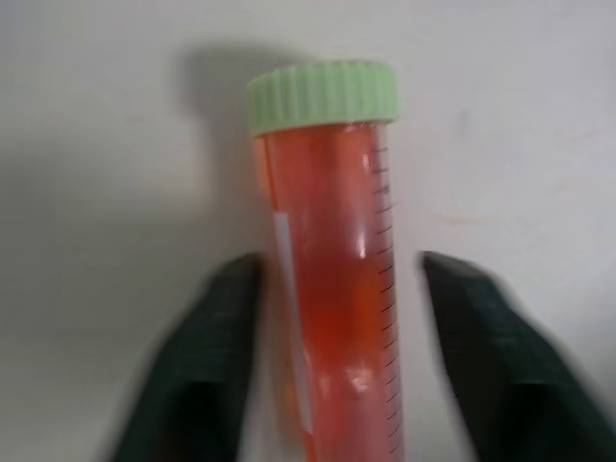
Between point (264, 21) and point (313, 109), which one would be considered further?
point (264, 21)

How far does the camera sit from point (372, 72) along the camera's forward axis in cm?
8.8

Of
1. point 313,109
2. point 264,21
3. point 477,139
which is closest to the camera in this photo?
point 313,109

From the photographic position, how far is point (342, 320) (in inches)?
3.87

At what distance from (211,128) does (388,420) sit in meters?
0.098

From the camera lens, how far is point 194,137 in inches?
4.10

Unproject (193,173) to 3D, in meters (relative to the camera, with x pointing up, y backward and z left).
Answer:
(0.016, -0.105, 0.033)

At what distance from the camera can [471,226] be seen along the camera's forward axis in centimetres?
13.1

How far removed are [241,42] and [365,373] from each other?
0.097 meters

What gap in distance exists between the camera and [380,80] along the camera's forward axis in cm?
9.0

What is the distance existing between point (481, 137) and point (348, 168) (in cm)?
6.5

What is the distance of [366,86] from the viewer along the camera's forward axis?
0.088m

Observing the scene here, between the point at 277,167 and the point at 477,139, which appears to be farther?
the point at 477,139

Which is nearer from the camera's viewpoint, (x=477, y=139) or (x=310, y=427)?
(x=310, y=427)

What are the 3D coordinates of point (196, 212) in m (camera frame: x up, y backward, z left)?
(0.005, -0.105, 0.032)

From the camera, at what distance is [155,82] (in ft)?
0.328

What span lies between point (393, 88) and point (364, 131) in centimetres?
1.7

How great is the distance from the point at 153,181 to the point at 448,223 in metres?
0.093

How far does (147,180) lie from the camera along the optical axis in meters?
0.102

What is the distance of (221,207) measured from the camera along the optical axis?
10.7 cm

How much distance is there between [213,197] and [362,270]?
0.046 meters

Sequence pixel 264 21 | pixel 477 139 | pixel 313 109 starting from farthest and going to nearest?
pixel 477 139 > pixel 264 21 > pixel 313 109

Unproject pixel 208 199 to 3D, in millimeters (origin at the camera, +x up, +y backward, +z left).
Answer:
(9, -106, 29)
